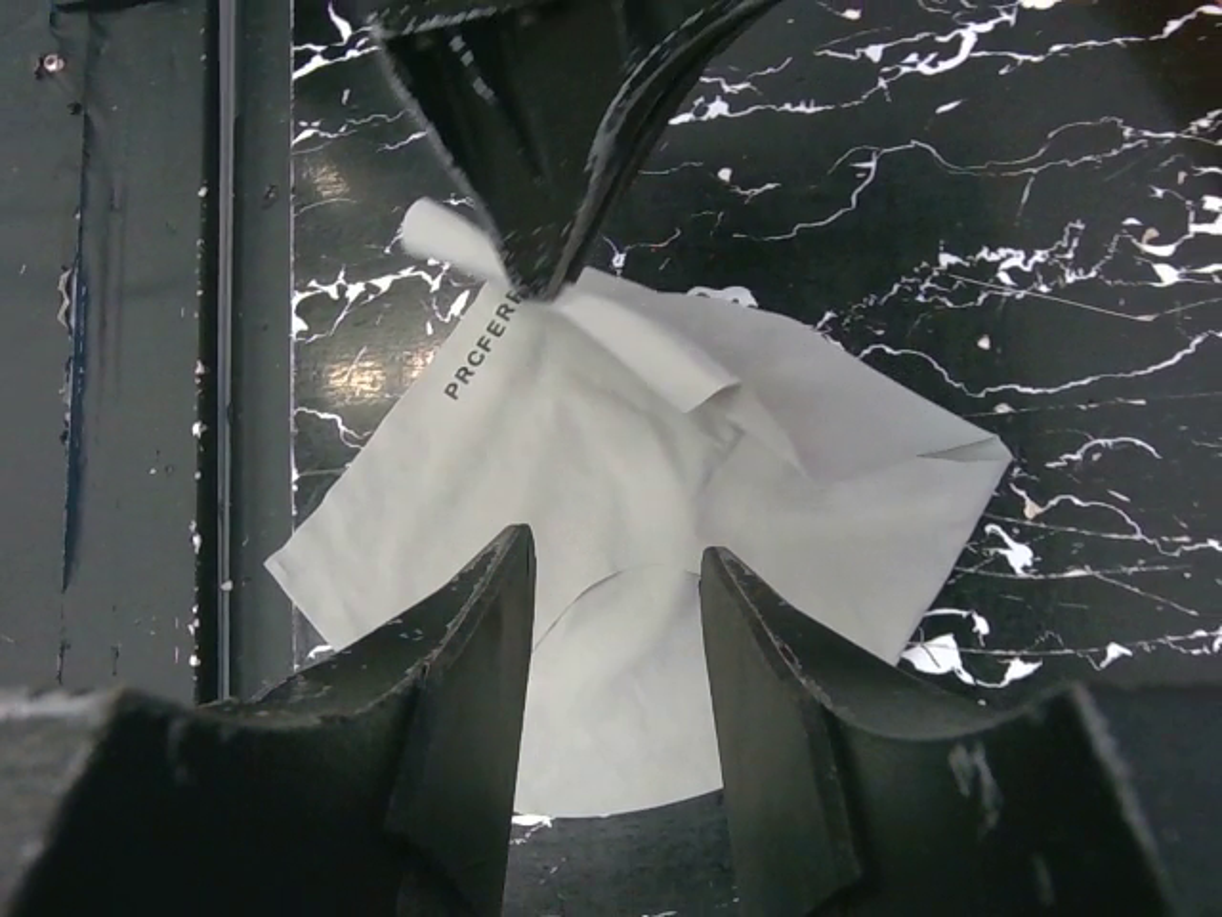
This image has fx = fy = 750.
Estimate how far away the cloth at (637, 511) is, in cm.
29.5
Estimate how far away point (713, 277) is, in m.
0.308
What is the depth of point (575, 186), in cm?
18.0
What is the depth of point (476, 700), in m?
0.098
